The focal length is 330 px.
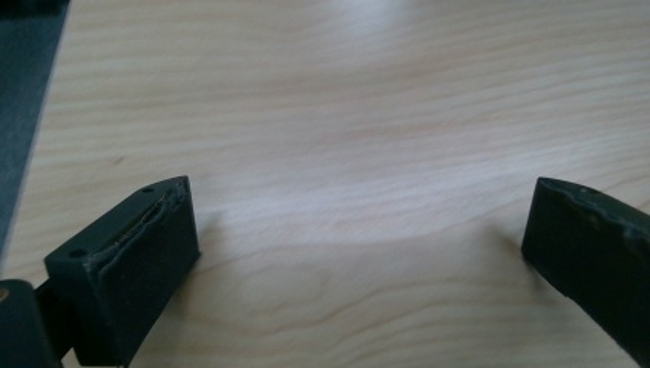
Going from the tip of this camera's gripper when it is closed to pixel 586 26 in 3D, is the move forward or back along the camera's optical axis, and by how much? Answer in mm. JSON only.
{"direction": "forward", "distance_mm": 22}

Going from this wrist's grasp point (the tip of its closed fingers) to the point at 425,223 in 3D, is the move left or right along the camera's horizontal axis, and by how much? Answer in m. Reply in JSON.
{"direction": "right", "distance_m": 0.020}

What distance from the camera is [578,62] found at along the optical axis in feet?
0.414

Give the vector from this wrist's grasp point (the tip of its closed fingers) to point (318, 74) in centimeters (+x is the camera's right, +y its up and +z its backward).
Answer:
(-1.2, 4.2, -1.0)

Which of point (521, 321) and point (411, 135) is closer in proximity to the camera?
point (521, 321)

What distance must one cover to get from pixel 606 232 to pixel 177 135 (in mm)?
117

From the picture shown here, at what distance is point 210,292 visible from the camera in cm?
9.2

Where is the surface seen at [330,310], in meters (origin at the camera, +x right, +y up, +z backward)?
(0.001, -0.034, -0.090)

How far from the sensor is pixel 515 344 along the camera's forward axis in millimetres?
88

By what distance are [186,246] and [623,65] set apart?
16.5 centimetres

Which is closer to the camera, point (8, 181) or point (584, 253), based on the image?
point (584, 253)

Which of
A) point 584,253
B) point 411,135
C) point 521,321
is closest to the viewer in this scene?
point 584,253

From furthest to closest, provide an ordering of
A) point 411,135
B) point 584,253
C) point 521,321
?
point 411,135
point 521,321
point 584,253

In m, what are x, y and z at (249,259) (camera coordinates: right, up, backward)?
(-0.022, -0.022, -0.095)

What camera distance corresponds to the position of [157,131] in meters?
0.111

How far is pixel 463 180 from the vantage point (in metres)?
0.106

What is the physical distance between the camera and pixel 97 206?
0.101m

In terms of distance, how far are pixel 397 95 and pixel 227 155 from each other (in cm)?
6.3

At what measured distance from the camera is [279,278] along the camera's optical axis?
0.307 ft

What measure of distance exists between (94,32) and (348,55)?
0.324ft

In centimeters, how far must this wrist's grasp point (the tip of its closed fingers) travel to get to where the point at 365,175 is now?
0.8

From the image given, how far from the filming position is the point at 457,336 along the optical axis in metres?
0.088

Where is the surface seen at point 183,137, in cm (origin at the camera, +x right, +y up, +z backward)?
(-4.7, 1.6, -11.1)

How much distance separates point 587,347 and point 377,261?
0.059 metres

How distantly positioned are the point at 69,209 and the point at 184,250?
50mm

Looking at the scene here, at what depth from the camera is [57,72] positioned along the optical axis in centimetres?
12.0
